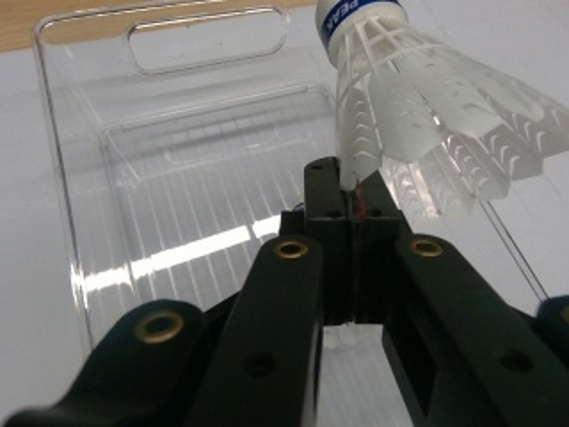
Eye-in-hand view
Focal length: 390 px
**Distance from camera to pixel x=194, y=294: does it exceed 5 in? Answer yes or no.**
yes

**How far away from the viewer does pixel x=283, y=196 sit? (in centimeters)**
23.6 cm

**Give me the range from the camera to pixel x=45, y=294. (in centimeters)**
20.4 cm

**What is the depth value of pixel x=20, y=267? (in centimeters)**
20.8 cm

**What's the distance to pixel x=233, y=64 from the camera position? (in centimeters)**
27.6 cm

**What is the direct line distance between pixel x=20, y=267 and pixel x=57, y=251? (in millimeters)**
18 mm

